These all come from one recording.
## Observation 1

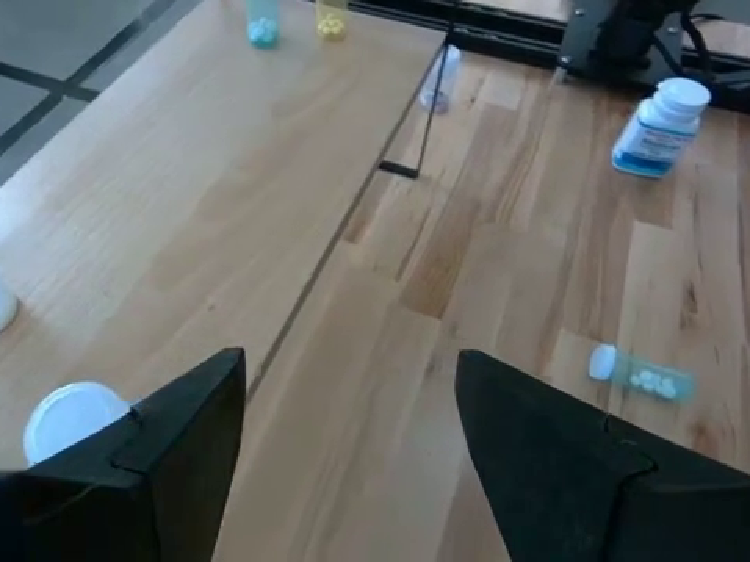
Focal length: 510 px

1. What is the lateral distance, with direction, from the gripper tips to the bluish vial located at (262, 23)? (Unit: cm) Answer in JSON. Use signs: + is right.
{"right_cm": -5.0}
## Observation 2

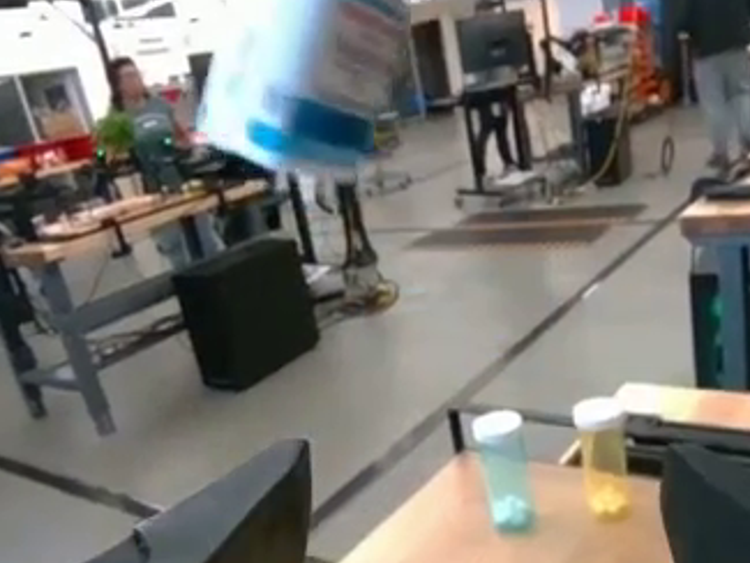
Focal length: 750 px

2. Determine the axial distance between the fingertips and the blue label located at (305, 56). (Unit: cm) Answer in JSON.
{"answer_cm": 12.2}
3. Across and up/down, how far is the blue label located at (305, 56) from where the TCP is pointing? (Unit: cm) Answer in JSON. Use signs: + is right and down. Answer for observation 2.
{"right_cm": -4.6, "down_cm": -6.1}
